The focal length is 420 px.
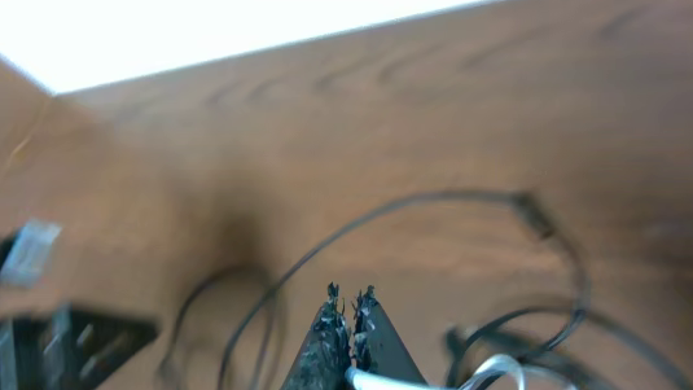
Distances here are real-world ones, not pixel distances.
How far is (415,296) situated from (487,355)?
77 mm

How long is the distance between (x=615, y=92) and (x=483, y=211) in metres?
0.170

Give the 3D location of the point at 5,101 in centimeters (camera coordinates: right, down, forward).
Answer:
(-70.8, -19.4, 84.8)

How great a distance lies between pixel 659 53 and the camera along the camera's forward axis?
399mm

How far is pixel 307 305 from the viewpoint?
1.381ft

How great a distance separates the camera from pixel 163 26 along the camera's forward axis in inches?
26.38

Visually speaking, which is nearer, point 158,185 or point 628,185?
point 628,185

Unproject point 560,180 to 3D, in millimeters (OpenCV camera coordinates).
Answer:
(192, -13, 379)

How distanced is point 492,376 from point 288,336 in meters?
0.191

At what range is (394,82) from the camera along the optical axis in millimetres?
519

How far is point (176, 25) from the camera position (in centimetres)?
66.0

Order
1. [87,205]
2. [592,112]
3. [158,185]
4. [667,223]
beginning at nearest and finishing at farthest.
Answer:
[667,223] → [592,112] → [158,185] → [87,205]

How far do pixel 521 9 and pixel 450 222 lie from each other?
0.924 feet

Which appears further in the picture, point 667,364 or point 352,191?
point 352,191

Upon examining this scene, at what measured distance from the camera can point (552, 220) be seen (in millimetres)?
365

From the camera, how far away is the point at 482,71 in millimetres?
472

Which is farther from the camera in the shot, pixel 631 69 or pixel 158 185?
pixel 158 185

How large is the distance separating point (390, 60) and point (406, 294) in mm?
307

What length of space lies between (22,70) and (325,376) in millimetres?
1092

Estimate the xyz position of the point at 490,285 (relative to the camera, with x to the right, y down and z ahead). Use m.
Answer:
(0.122, 0.077, 0.360)

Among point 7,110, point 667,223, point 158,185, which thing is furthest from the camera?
point 7,110

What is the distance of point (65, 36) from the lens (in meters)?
0.747

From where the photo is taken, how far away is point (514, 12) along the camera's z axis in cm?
49.5
